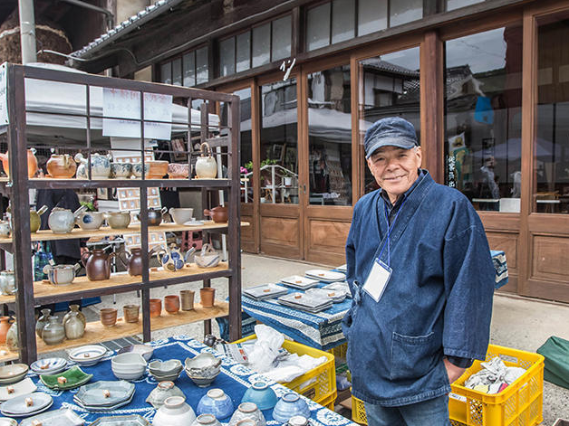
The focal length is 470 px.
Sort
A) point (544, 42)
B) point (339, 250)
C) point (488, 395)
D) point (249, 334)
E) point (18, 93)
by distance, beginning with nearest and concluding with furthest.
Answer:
point (488, 395) < point (18, 93) < point (249, 334) < point (544, 42) < point (339, 250)

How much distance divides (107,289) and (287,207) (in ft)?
14.0

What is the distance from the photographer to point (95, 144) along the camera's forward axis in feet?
26.2

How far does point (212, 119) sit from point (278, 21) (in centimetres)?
190

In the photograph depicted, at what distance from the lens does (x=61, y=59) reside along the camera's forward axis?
43.1ft

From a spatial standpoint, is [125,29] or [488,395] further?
[125,29]

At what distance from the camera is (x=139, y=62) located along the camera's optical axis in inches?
406

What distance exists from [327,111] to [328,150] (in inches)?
22.2

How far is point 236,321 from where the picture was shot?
362cm

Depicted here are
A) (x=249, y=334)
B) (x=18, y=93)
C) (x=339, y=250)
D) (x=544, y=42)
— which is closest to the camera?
(x=18, y=93)

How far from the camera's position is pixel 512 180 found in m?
4.89

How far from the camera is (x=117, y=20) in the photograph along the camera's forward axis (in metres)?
11.1

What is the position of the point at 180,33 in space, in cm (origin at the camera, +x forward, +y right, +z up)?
(902, -192, 336)

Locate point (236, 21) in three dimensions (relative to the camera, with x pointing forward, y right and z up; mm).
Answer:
(7646, -756, 3056)

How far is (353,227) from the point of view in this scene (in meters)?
2.12

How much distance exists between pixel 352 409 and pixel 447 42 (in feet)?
14.2

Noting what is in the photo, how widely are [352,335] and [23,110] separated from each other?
2.32m

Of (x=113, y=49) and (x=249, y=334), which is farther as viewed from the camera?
(x=113, y=49)

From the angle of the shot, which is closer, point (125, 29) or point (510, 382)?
point (510, 382)

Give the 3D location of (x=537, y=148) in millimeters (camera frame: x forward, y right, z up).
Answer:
(4634, 2575, 653)

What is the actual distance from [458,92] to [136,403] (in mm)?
4904

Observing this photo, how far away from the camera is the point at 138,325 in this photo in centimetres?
364

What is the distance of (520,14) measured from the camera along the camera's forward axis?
15.3 feet
